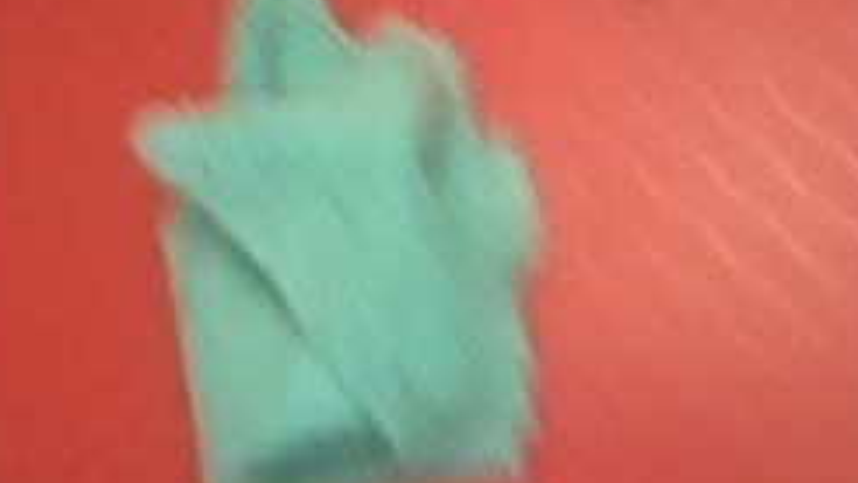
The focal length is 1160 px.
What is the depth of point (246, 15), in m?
0.21
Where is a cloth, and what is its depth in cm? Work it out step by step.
Position in the image: (348, 232)
Edge pixels: (167, 241), (524, 170)
Apparent size = √((524 − 167)² + (241 − 170)²) = 364 px
Actual size ≈ 6.5 cm
Depth = focal length × actual size / apparent size = 1160 × 6.5 / 364 = 20.7 cm
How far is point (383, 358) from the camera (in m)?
0.20
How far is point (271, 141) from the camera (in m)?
0.20
